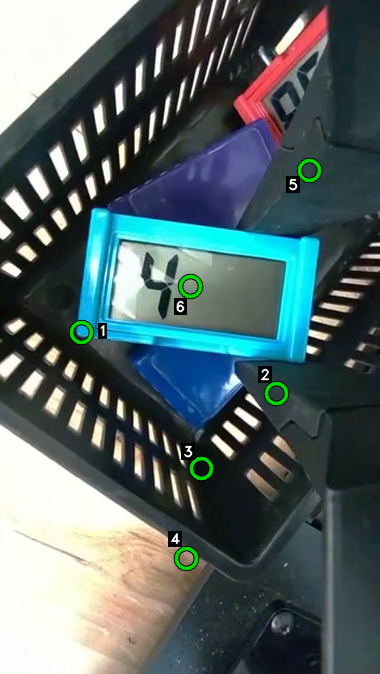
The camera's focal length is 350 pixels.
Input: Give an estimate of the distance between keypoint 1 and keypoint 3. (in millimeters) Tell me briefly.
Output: Around 63 mm, point to point.
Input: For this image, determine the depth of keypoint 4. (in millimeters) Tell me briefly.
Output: Keypoint 4 sits about 148 mm away.
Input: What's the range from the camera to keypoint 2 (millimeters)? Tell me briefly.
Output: It's roughly 75 mm from the lens.
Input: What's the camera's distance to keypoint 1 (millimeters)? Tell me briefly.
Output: Close to 93 mm.
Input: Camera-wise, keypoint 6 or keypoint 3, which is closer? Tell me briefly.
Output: Should be keypoint 6.
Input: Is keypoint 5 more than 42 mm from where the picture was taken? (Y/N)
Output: Y.
